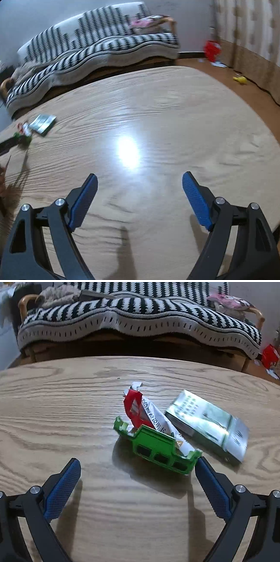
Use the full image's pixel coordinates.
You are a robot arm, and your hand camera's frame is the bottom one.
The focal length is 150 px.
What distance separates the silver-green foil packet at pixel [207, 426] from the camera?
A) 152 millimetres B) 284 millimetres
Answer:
A
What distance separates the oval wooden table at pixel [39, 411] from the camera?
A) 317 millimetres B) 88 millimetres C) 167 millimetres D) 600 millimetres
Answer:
C
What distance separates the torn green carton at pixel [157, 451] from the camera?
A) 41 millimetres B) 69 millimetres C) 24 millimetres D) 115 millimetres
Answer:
D
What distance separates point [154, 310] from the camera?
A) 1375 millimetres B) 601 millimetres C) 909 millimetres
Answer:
B
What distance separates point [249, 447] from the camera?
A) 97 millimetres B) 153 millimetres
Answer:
B
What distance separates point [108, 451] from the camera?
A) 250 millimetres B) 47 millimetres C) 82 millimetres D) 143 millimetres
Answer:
D
